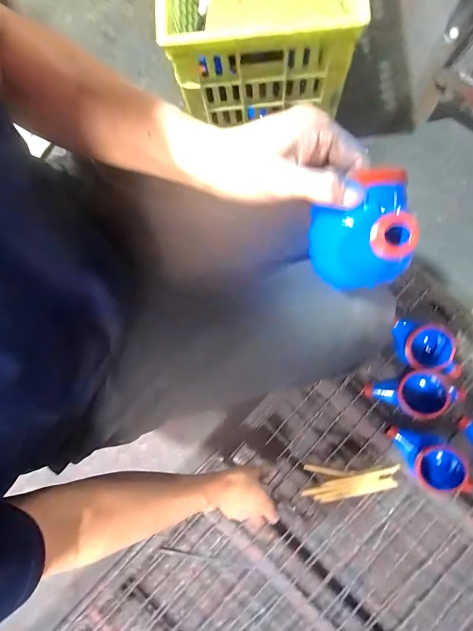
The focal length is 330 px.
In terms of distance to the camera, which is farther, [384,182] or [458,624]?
[458,624]

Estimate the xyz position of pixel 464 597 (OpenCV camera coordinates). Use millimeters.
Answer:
(424, 523, 578)

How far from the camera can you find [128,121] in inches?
10.63

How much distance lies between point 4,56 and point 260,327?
0.31 metres

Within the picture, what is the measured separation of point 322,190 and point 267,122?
0.204 feet

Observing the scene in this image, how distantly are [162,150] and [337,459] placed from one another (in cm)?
58.8

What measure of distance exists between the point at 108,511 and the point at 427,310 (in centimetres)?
62.7

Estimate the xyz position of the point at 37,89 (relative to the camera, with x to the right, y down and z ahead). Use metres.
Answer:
(-0.155, -0.176, 0.278)

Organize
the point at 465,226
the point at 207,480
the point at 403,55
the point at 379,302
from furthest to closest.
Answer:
the point at 403,55 > the point at 465,226 > the point at 207,480 > the point at 379,302

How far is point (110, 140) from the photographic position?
0.29 m

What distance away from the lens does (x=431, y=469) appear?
1.820 ft

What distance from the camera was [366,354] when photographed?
0.35m

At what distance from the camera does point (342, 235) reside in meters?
0.26

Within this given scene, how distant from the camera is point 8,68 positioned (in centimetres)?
27.3

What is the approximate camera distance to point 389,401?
57.7 cm

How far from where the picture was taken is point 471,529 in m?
0.56

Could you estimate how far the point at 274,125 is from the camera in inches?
9.26

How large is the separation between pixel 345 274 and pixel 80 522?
0.36m

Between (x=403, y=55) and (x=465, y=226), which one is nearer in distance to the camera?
(x=465, y=226)

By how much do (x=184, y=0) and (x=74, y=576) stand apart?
1.30 metres

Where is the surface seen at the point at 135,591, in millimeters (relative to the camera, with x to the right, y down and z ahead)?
(-186, 516, 603)

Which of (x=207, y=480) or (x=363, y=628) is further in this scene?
(x=363, y=628)

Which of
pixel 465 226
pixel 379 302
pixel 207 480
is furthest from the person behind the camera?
pixel 465 226
